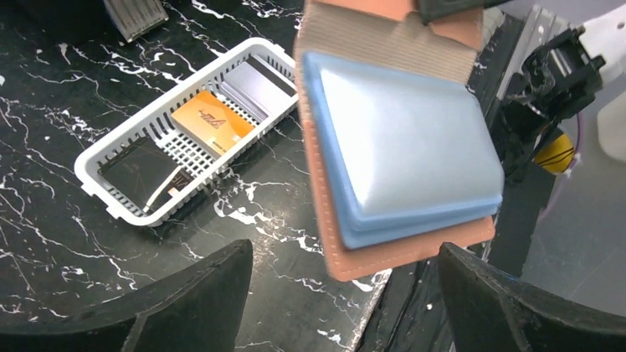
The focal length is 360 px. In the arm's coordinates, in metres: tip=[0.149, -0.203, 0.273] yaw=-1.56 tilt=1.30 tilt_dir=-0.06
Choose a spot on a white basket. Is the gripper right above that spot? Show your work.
White basket: at (151, 123)
Spot straight below the gripper: (342, 247)
Error right in the image ≈ -0.170 m
Error up in the image ≈ 0.204 m
Image right, in the arm's axes = (cos(yaw), sin(yaw)) = (cos(-1.56), sin(-1.56)) = (0.011, -1.000)
Image up, in the arm's axes = (-sin(yaw), cos(yaw)) = (1.000, 0.011)
Move = error right · image right + error up · image up = -0.170 · (0.011, -1.000) + 0.204 · (1.000, 0.011) = (0.202, 0.172) m
Goal = tip + move = (0.149, -0.203) + (0.202, 0.172) = (0.351, -0.031) m
Length of the move = √(0.202² + 0.172²) = 0.265 m
Lined up (within 0.02 m)? 0.265 ≥ 0.02, so no
